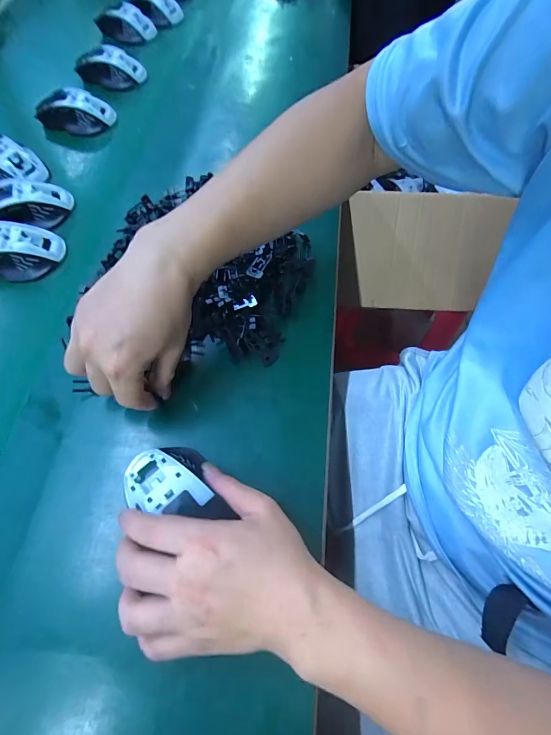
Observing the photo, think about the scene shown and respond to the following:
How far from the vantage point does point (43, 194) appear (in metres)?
0.453

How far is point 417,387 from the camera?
1.379 feet

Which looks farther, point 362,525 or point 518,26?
point 362,525

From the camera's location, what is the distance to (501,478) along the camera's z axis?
0.975 ft

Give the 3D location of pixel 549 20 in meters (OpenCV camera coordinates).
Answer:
(0.143, -0.181, 0.182)

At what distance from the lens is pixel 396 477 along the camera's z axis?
15.61 inches

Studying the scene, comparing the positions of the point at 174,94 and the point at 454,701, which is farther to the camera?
the point at 174,94

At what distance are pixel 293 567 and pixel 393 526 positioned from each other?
0.625ft

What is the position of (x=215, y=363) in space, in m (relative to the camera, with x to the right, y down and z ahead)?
(-0.065, -0.004, 0.375)

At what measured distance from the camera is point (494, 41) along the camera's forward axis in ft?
0.659

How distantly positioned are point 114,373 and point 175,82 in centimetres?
63.5

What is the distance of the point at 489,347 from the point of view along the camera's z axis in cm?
30.5

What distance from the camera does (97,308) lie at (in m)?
0.261

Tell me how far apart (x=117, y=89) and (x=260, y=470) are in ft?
2.300

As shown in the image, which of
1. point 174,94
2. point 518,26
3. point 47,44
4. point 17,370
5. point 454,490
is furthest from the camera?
point 47,44

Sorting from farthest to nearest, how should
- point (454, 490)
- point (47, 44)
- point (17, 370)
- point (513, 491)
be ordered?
point (47, 44) → point (17, 370) → point (454, 490) → point (513, 491)

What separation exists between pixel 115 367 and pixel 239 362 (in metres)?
0.139

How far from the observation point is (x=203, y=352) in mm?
380

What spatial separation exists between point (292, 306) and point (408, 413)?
184 mm

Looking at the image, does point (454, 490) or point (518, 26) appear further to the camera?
point (454, 490)

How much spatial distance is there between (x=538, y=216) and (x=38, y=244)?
50.2 cm

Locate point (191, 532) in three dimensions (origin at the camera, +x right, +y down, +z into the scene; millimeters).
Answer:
(-59, 117, 246)

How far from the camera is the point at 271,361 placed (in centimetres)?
37.4
